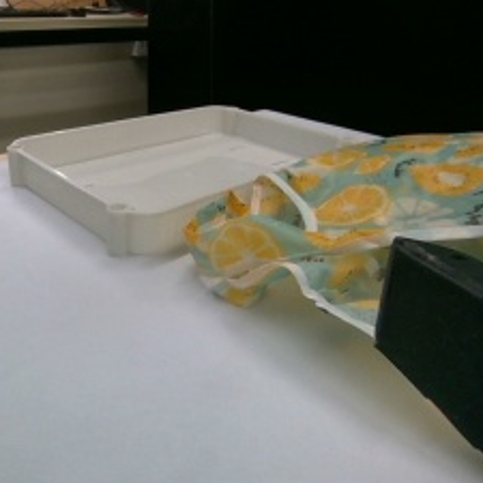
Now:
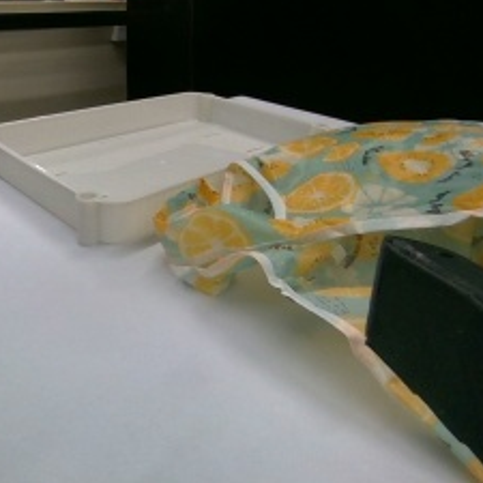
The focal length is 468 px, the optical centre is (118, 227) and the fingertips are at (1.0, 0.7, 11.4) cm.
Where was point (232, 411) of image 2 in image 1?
[267, 422]
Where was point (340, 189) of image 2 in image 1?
[372, 202]
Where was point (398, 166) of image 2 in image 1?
[431, 178]
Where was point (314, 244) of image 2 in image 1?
[347, 255]
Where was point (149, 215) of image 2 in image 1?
[179, 226]
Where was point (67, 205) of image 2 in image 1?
[97, 216]
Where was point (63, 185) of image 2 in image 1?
[93, 196]
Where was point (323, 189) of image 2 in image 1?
[354, 202]
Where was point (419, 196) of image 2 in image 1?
[455, 208]
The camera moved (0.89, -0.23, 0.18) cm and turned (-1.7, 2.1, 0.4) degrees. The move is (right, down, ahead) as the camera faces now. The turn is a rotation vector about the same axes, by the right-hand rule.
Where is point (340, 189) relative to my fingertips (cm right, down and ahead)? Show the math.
In image 1: (372, 202)
Lens distortion: small, but there's too little parallax to triangulate reliably
Estimated depth: about 30.5 cm
Right of the camera = (x - centre x) * depth / focal length = (340 - 118) * 30.5 / 468 = 14.5 cm
Down from the camera = (y - centre y) * depth / focal length = (189 - 227) * 30.5 / 468 = -2.5 cm
From the fingertips = (right, down, depth) - fingertips = (14.5, -2.5, 30.5) - (1.0, 0.7, 11.4) = (13.5, -3.2, 19.1) cm
Between the fingers? no
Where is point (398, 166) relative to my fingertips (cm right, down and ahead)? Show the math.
In image 1: (431, 178)
Lens distortion: small, but there's too little parallax to triangulate reliably
Estimated depth: about 30.0 cm
Right of the camera: about 18.1 cm
Down from the camera: about -4.0 cm
From the fingertips = (right, down, depth) - fingertips = (18.1, -4.0, 30.0) - (1.0, 0.7, 11.4) = (17.1, -4.7, 18.6) cm
Between the fingers? no
